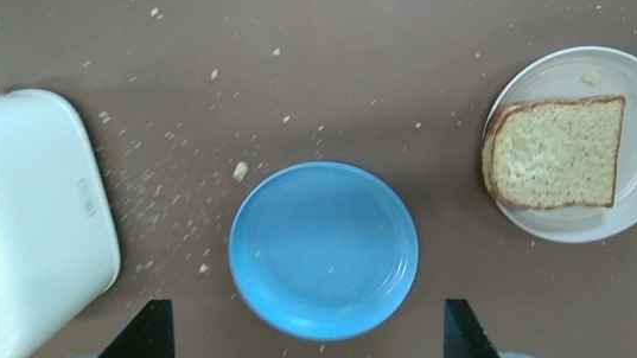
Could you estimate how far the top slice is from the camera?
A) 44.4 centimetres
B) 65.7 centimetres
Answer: A
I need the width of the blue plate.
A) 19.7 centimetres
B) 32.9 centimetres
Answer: A
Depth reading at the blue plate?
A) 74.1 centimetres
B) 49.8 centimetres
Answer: B
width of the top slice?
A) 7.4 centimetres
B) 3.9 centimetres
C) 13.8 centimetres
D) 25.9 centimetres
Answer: C
